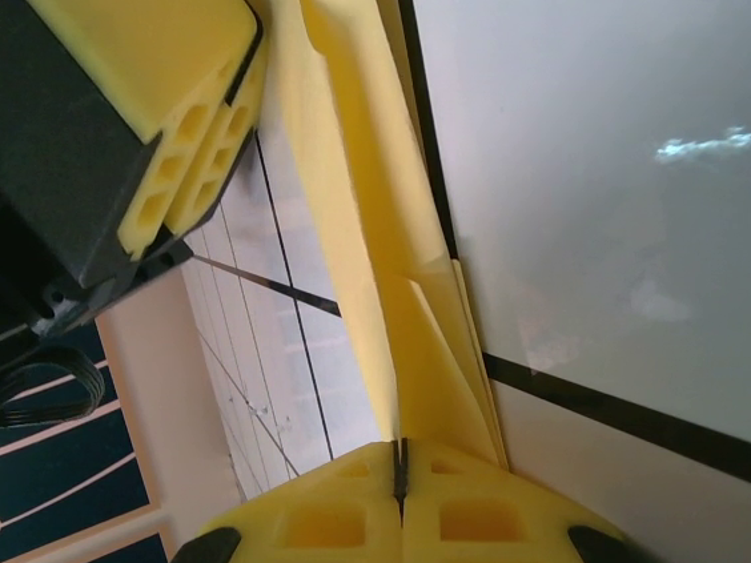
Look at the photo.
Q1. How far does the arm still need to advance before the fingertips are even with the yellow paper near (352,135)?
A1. Roughly 2.3 centimetres ahead of the tips.

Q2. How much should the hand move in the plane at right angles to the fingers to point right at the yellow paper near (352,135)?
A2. Just 0.9 centimetres to the left and 5.4 centimetres up.

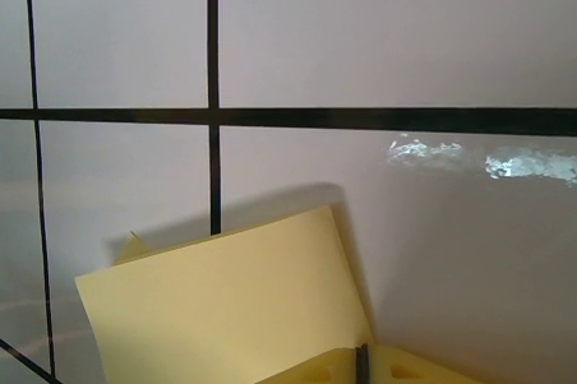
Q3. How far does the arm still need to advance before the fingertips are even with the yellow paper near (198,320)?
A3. Roughly 2.1 centimetres ahead of the tips.

